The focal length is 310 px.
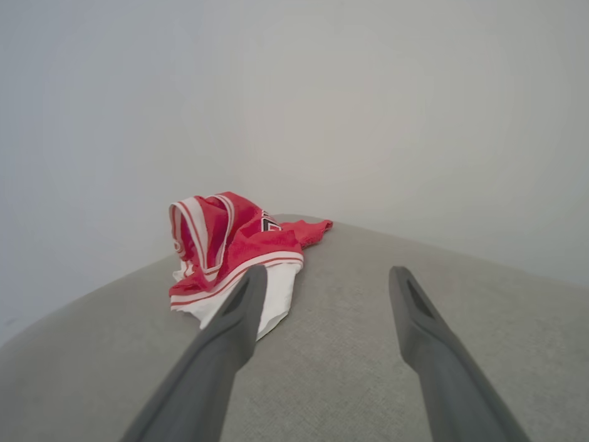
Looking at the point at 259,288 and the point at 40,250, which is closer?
the point at 259,288

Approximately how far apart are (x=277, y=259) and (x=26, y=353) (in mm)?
302

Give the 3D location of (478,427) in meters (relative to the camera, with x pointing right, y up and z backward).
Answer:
(0.035, -0.040, -0.055)

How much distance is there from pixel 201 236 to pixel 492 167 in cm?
42.0

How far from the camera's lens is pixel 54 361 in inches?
13.32

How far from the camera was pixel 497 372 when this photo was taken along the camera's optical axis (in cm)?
21.1

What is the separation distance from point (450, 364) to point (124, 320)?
38.6cm

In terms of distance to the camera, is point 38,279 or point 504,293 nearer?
point 504,293

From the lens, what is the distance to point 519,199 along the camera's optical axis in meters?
0.426

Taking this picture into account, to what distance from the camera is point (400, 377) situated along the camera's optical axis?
0.728ft

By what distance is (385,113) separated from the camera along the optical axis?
52.1cm

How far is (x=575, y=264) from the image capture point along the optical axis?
402 mm

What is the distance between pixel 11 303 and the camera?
844 mm

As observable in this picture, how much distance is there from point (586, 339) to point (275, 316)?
0.260 metres

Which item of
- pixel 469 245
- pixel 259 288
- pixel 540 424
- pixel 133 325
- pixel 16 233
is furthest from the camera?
pixel 16 233

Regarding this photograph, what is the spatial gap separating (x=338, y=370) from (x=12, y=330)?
3.303 feet

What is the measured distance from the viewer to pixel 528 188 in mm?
413

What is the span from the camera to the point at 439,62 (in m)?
0.435

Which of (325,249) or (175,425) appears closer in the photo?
(175,425)

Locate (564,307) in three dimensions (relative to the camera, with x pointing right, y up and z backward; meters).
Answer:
(0.249, -0.080, -0.260)

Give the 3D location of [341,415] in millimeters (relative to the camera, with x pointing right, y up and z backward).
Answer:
(32, -132, -207)

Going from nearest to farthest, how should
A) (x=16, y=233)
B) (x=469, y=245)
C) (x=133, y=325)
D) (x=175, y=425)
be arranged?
(x=175, y=425), (x=133, y=325), (x=469, y=245), (x=16, y=233)

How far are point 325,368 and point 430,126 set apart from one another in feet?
1.335
